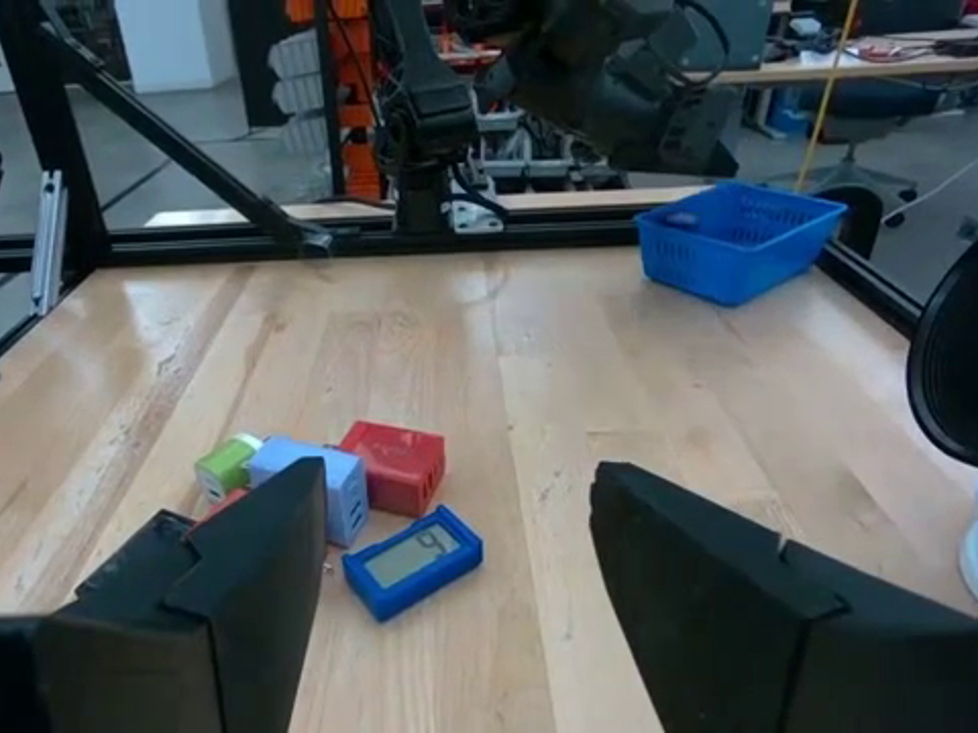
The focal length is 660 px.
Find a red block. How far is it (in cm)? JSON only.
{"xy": [400, 450], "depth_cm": 37.2}
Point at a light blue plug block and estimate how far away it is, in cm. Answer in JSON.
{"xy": [345, 499], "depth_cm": 33.4}
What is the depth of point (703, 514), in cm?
8.1
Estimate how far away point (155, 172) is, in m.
3.461
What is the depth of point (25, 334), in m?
0.592
